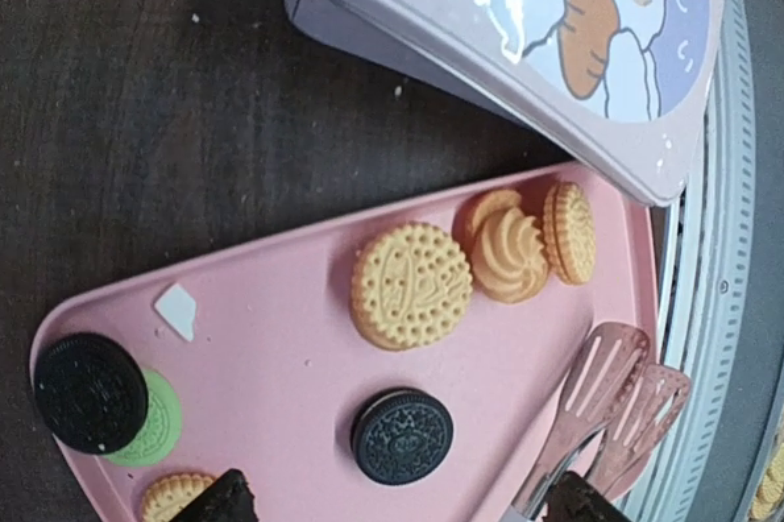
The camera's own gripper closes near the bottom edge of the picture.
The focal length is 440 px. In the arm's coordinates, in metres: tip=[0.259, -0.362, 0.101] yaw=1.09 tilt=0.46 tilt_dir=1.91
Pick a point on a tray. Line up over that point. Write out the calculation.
Tray: pixel (274, 375)
Spot straight below the gripper: (330, 377)
Error right in the image ≈ -0.023 m
Error up in the image ≈ 0.004 m
Image right, in the arm's axes = (cos(yaw), sin(yaw)) = (cos(1.09), sin(1.09)) = (0.462, 0.887)
Image up, in the arm's axes = (-sin(yaw), cos(yaw)) = (-0.887, 0.462)
Move = error right × image right + error up × image up = -0.023 × (0.462, 0.887) + 0.004 × (-0.887, 0.462) = (-0.014, -0.019) m
Target = tip + move = (0.259, -0.362) + (-0.014, -0.019) = (0.245, -0.381) m
Distance to move = √((-0.014)² + (-0.019)²) = 0.024 m
Already lined up (within 0.02 m)? 0.024 ≥ 0.02, so no
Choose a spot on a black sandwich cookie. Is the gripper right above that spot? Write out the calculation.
Black sandwich cookie: pixel (403, 430)
Spot straight below the gripper: (330, 377)
Error right in the image ≈ 0.029 m
Error up in the image ≈ -0.023 m
Image right, in the arm's axes = (cos(yaw), sin(yaw)) = (cos(1.09), sin(1.09)) = (0.462, 0.887)
Image up, in the arm's axes = (-sin(yaw), cos(yaw)) = (-0.887, 0.462)
Move = error right × image right + error up × image up = 0.029 × (0.462, 0.887) + (-0.023) × (-0.887, 0.462) = (0.034, 0.015) m
Target = tip + move = (0.259, -0.362) + (0.034, 0.015) = (0.293, -0.347) m
Distance to move = √(0.034² + 0.015²) = 0.037 m
Lined up (within 0.02 m)? 0.037 ≥ 0.02, so no
